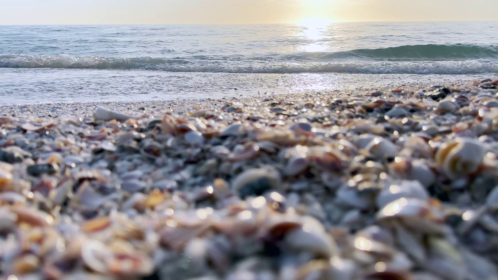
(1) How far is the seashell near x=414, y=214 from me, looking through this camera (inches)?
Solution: 9.3 inches.
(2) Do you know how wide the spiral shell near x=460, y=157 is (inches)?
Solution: 1.2 inches.
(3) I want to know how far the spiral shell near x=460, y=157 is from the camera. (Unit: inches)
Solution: 11.5 inches.
